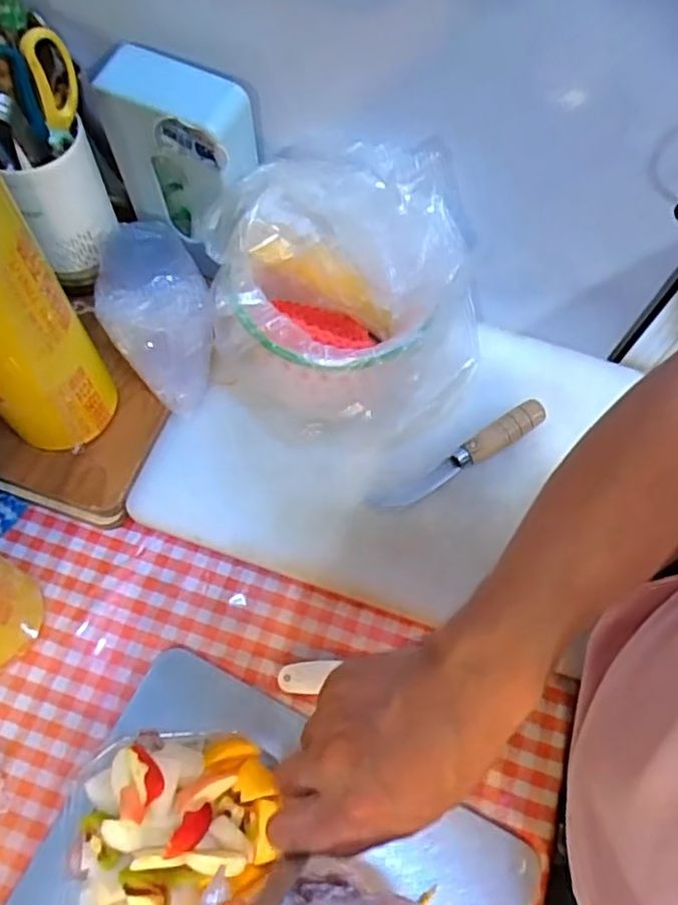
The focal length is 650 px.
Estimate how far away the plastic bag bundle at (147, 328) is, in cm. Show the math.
Opposite edges: (106, 234), (206, 389)
Actual span ~ 16.8 cm
Span in pixels = sqrt((206 - 106)**2 + (389 - 234)**2) = 184 px
Distance = focal length * actual span / span in pixels = 650 * 16.8 / 184 = 59.3 cm
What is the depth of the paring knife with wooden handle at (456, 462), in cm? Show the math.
Opposite edges: (386, 509), (543, 406)
Actual span ~ 17.0 cm
Span in pixels = sqrt((543 - 386)**2 + (509 - 406)**2) = 188 px
Distance = focal length * actual span / span in pixels = 650 * 17.0 / 188 = 58.8 cm
